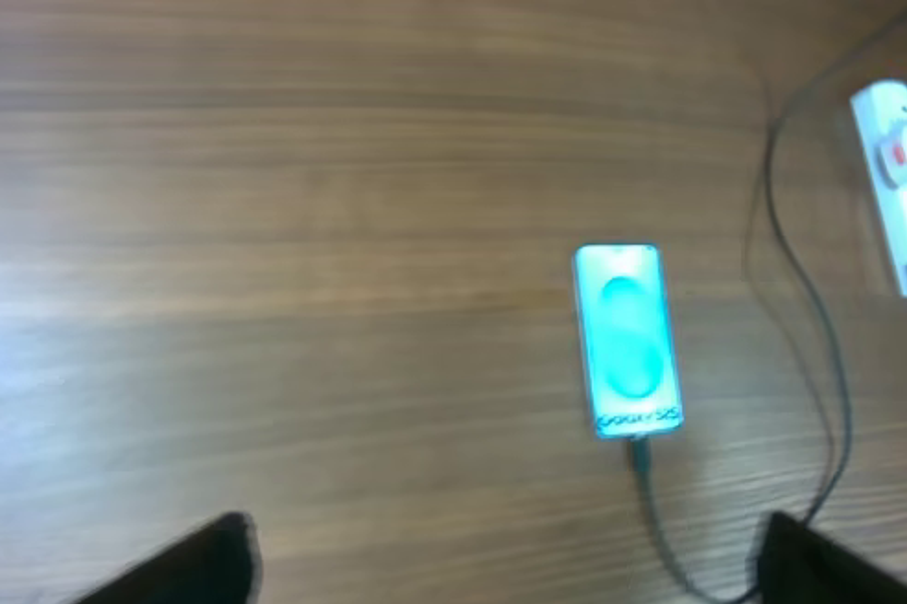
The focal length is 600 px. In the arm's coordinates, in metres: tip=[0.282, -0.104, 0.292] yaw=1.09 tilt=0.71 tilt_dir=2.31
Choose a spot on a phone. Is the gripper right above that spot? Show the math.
Phone: pixel (629, 358)
Going straight down, the gripper lands at: (370, 475)
Gap right in the image ~ 0.185 m
Gap up in the image ~ 0.088 m
Image right, in the arm's axes = (cos(yaw), sin(yaw)) = (cos(1.09), sin(1.09)) = (0.462, 0.887)
Image up, in the arm's axes = (-sin(yaw), cos(yaw)) = (-0.887, 0.462)
Move = gap right * image right + gap up * image up = 0.185 * (0.462, 0.887) + 0.088 * (-0.887, 0.462) = (0.007, 0.205) m
Target = tip + move = (0.282, -0.104) + (0.007, 0.205) = (0.289, 0.101) m
Distance to move = sqrt(0.007**2 + 0.205**2) = 0.205 m
Lined up (within 0.02 m)? 0.205 >= 0.02, so no
